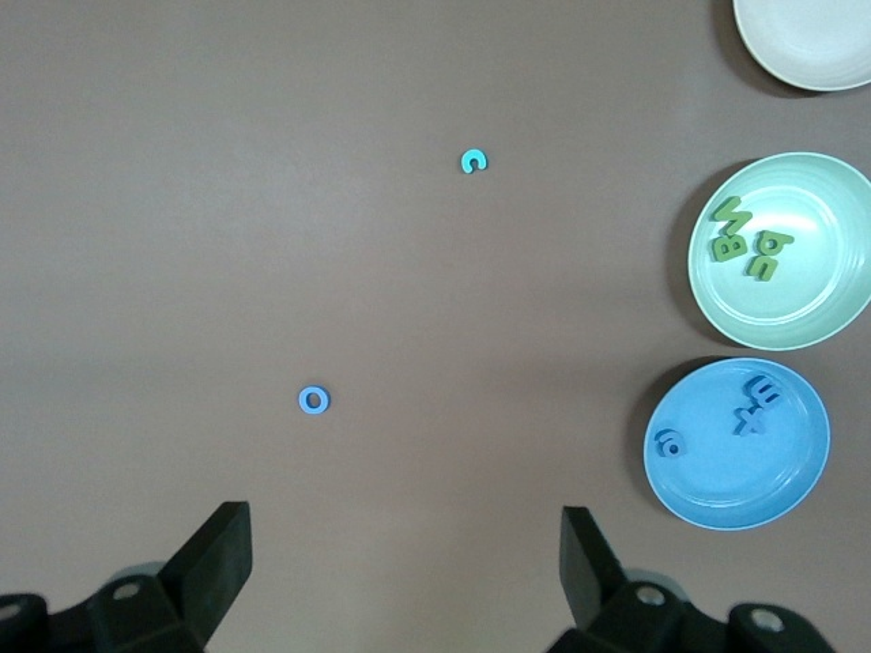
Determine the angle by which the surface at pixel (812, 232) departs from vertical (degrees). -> 88
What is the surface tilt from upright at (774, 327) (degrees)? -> 63
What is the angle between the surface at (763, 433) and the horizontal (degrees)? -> 5
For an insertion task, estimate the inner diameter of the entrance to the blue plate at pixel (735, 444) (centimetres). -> 19
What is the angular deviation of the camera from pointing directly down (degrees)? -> 10
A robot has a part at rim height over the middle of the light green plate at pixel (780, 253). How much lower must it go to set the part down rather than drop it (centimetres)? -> 2
